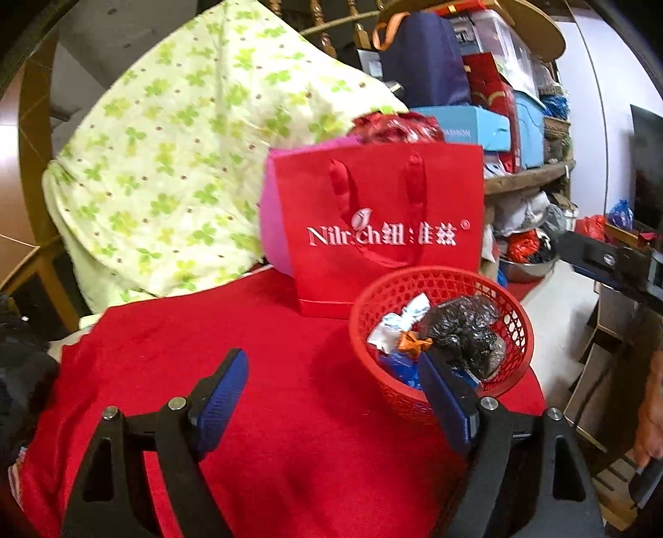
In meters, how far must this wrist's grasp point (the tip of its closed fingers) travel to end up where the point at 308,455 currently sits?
0.256

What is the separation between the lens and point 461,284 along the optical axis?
37.3 centimetres

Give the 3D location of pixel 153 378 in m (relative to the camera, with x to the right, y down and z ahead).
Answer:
(-0.407, 0.217, 0.453)

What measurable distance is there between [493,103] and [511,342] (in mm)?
730

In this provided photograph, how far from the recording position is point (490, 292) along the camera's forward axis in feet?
1.100

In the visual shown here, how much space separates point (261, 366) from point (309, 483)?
24.5 cm

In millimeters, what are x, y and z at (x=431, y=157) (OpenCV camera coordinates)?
(154, -193, 330)

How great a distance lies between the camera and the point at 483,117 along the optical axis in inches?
17.53

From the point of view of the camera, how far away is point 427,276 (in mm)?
391

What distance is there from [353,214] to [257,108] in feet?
1.873

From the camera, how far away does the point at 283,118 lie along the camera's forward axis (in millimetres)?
641

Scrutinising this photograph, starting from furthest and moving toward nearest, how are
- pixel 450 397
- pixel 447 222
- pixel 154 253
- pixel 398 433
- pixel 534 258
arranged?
pixel 534 258, pixel 154 253, pixel 447 222, pixel 398 433, pixel 450 397

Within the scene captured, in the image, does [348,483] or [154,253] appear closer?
[348,483]

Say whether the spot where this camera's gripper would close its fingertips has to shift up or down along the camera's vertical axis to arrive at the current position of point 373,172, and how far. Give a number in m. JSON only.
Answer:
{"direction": "up", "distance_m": 0.210}

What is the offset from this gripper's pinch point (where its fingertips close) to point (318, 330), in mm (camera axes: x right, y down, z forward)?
(-24, 60, 380)

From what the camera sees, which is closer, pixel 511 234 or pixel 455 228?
pixel 455 228

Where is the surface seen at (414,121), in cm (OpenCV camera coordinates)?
(18.9, -36.5, 46.4)

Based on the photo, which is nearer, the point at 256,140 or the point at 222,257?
the point at 256,140

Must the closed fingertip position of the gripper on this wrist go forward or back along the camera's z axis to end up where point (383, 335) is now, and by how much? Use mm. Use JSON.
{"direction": "forward", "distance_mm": 200}

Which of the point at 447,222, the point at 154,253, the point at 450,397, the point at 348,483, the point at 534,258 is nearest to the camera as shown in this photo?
the point at 450,397

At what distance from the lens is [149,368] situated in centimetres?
48.0

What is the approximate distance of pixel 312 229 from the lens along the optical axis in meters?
0.455

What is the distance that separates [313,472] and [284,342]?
0.906 ft

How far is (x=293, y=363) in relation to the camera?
0.444 meters

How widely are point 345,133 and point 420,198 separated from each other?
330mm

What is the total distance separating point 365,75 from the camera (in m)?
0.573

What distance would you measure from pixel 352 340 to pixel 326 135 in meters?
0.574
